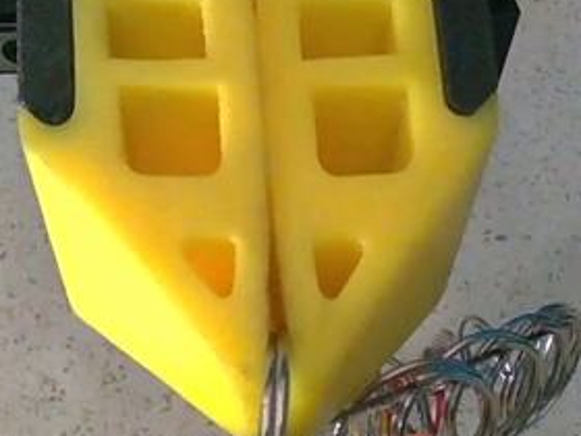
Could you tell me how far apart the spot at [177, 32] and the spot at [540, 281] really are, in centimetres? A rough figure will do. 29 cm.
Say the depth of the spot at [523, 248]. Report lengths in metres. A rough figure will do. 0.36 m.
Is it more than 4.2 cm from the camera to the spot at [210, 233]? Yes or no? Yes.
